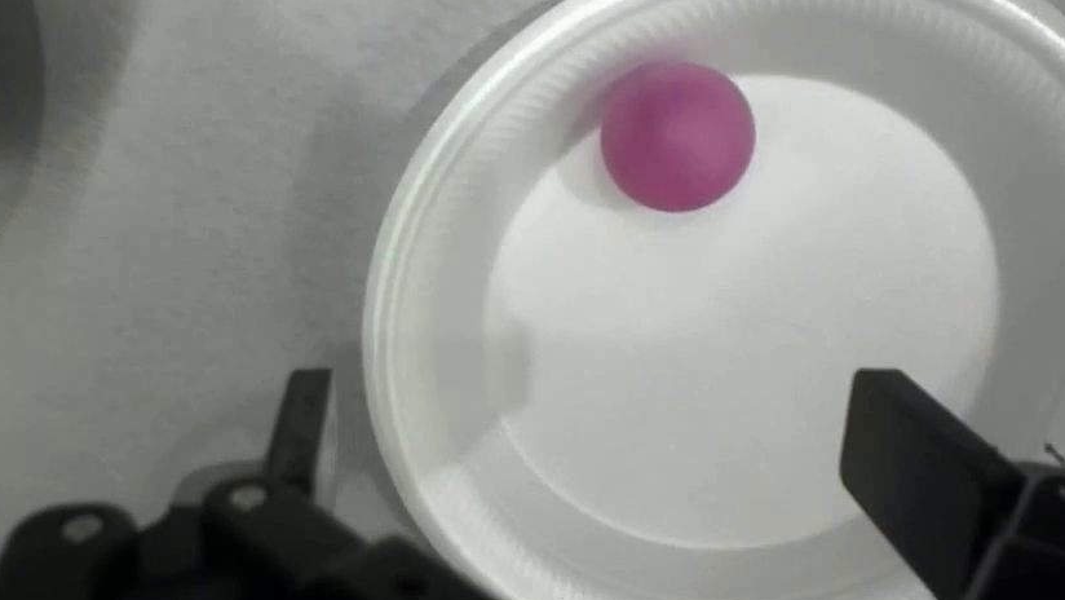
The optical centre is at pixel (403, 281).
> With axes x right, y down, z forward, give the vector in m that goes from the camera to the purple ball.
(0.072, -0.039, 0.248)
